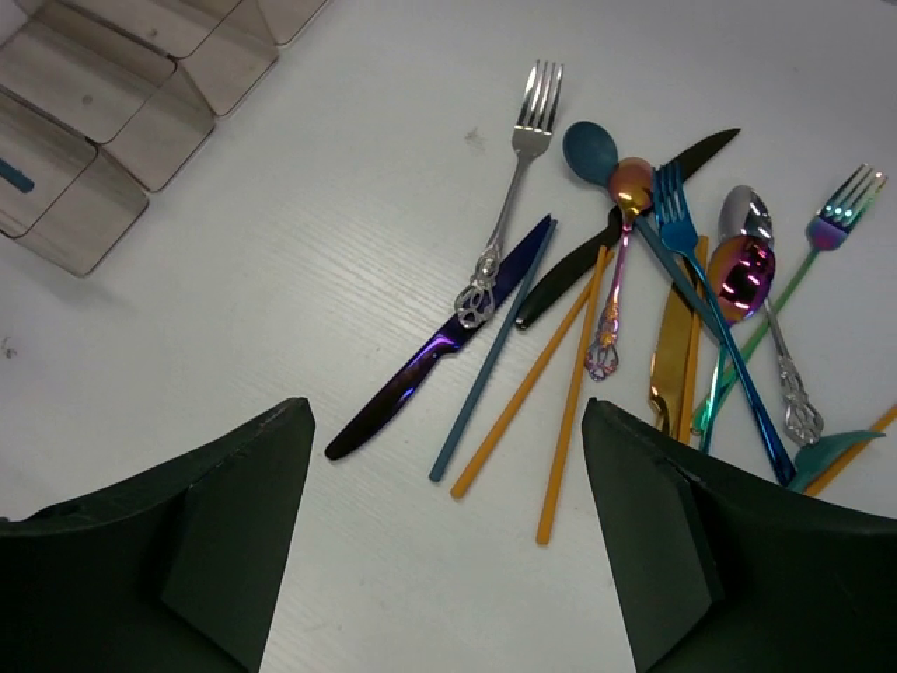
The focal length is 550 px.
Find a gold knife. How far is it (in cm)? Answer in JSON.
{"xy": [674, 340], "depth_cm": 33.8}
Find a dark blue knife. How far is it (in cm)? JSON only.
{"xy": [450, 337], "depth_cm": 34.9}
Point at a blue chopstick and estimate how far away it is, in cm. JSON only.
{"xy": [443, 459], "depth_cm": 32.6}
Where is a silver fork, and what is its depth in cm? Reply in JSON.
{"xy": [474, 304], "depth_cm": 35.2}
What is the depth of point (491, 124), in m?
0.40
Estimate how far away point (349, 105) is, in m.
0.42
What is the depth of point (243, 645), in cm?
10.2
